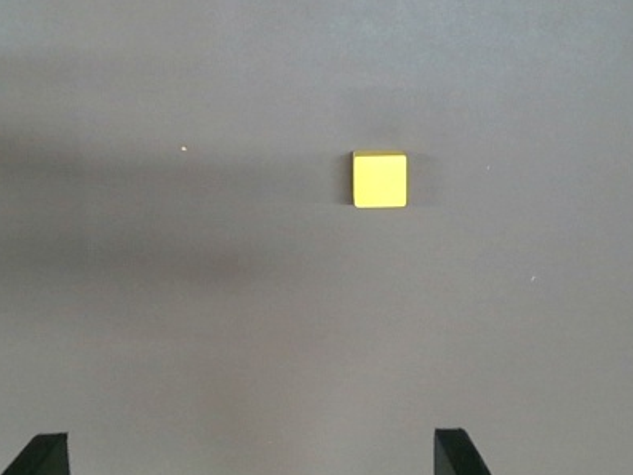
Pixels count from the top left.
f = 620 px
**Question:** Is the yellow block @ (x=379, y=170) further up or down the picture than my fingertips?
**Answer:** up

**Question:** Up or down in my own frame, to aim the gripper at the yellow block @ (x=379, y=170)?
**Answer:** up

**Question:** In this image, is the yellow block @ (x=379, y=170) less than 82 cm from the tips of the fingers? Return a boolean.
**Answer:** true

